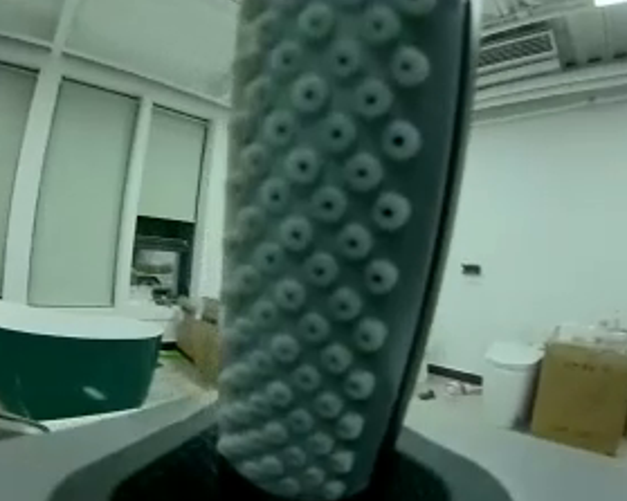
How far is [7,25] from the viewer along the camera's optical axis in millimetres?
1808

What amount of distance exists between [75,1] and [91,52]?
840 millimetres

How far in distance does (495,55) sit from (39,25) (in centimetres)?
377.7

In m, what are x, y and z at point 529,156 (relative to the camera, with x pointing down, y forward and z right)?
(-0.815, 2.728, 1.953)

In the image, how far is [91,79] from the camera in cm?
254.2

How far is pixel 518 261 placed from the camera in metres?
2.784

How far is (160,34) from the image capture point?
2428mm

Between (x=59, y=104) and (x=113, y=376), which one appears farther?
(x=59, y=104)

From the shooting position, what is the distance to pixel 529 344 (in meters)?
2.637

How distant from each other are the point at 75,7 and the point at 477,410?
4.213 metres

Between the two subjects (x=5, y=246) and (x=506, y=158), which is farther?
(x=506, y=158)

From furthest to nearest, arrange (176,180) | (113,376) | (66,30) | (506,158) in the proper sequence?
(176,180), (506,158), (66,30), (113,376)

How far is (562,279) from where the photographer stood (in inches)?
98.93

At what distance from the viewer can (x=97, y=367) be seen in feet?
5.235

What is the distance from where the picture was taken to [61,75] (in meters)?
2.348

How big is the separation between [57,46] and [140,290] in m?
2.515

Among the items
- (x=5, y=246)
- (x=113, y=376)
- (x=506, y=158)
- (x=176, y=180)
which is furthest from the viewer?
(x=176, y=180)

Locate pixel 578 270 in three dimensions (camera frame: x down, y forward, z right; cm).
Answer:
(19.7, 242.9, 217.2)

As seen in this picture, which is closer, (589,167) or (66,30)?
(66,30)

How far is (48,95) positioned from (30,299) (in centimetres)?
184.0

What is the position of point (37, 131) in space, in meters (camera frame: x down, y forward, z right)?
(-0.995, 2.267, -2.371)

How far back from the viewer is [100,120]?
2.751 m

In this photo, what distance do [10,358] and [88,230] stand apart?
1795mm
